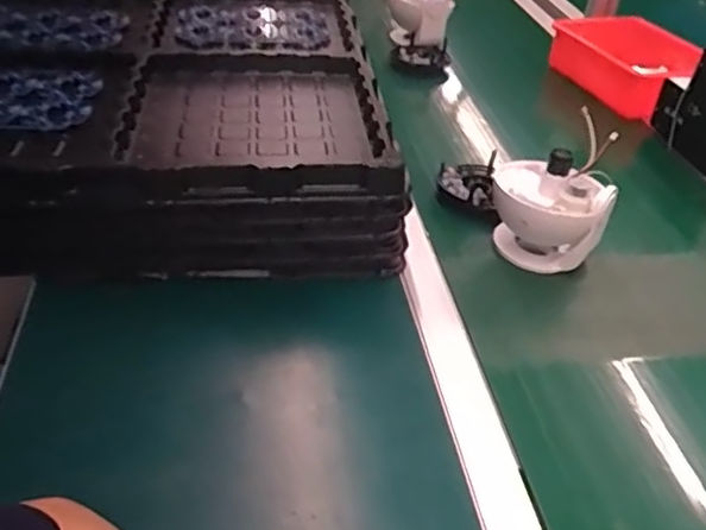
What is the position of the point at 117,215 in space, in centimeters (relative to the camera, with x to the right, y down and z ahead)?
(-20.8, -4.3, 59.9)

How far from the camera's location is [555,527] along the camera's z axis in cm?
48.0

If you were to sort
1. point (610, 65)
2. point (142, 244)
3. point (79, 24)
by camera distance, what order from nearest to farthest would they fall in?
point (142, 244) < point (79, 24) < point (610, 65)

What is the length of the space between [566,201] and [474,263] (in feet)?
0.422

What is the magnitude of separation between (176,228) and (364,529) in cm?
30.9

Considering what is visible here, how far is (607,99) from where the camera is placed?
114.2cm

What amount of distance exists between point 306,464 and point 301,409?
5.2 centimetres

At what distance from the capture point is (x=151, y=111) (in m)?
0.736

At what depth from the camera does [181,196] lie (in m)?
0.593

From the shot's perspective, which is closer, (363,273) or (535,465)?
(535,465)

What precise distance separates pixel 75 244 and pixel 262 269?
16.9 centimetres

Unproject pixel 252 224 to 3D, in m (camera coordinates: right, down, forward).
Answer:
(-0.091, -0.037, 0.618)

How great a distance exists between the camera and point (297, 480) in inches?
19.01

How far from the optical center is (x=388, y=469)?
1.628ft

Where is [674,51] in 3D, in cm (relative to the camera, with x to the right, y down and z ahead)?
(56.5, -37.5, 119.4)

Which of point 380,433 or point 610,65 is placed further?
point 610,65

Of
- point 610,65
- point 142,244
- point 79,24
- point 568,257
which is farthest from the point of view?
point 610,65

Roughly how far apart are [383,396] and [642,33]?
0.950m

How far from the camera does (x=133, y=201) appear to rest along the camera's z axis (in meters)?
0.589

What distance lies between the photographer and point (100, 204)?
590 millimetres

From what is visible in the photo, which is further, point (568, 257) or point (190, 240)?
point (568, 257)

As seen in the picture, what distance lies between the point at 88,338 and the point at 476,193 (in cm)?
44.1

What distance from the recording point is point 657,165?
96.7 centimetres
